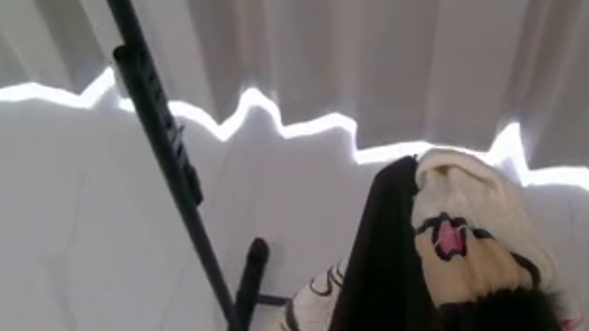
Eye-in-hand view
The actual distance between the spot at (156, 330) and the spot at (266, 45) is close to 59.7 cm.
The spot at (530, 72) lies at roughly 104.4 cm from the camera.
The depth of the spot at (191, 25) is 116.5 cm.
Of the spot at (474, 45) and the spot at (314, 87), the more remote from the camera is the spot at (314, 87).
